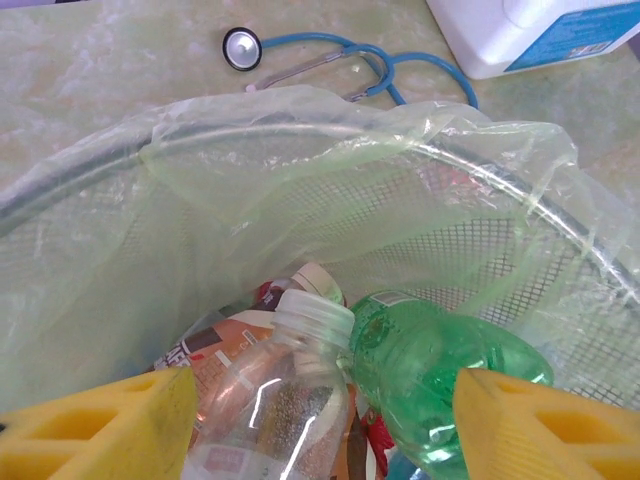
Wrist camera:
Which way, and how far, should the hand shift sideways to be centered on the green bottle at 440,374?
Answer: The horizontal offset in the image from the tool tip to the green bottle at 440,374 is 4.1 centimetres to the right.
What distance is the green bottle at 440,374 from the camera at?
Answer: In camera coordinates, the green bottle at 440,374 has a depth of 13.9 centimetres.
Measure how far the green bottle at 440,374 sits above or below the gripper's centerline in the wrist view.
Answer: Relative to where the jaws point in the wrist view, the green bottle at 440,374 is 3.7 centimetres down.
